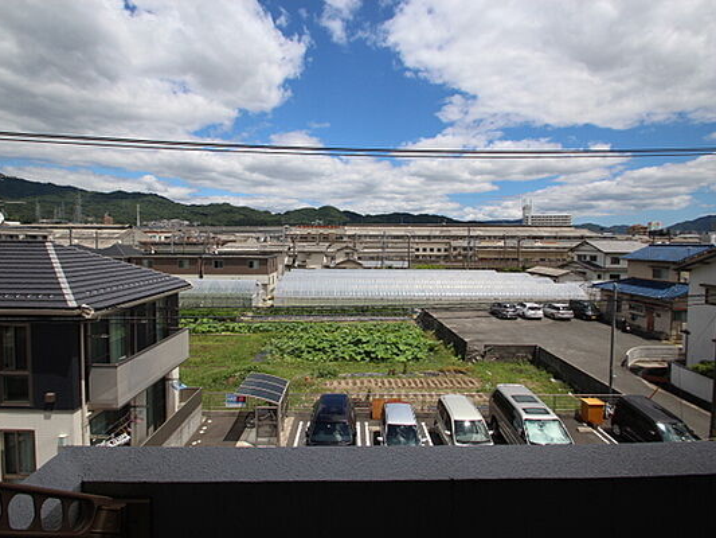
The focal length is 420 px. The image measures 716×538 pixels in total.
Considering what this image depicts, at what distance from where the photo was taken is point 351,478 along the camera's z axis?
78.9 inches

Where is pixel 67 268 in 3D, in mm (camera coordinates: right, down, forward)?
(-5341, -10, 7540)

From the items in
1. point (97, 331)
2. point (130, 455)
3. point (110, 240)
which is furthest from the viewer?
point (110, 240)

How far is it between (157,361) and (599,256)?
125 feet

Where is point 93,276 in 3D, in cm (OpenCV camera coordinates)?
(-508, 14, 788)

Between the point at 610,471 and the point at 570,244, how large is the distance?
7625cm

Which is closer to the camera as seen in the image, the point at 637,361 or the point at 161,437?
the point at 161,437

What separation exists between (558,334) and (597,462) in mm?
22129

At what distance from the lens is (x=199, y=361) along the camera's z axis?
1852 centimetres

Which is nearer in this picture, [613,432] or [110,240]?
[613,432]

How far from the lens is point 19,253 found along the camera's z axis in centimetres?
773

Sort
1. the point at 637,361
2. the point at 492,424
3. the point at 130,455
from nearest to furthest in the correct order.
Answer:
the point at 130,455, the point at 492,424, the point at 637,361

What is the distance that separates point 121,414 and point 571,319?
2534cm

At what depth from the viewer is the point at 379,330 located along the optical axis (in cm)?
2462

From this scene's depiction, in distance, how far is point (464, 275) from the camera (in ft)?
117

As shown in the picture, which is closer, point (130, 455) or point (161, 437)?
point (130, 455)

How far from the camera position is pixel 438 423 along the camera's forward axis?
10.4 m

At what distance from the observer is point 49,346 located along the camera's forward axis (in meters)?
6.64

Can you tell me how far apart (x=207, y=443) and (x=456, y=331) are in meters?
15.6

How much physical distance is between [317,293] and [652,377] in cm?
2067

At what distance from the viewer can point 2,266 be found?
7296mm

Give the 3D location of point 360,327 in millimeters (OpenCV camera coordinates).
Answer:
(142, 3567, 25466)

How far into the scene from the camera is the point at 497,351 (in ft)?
61.5
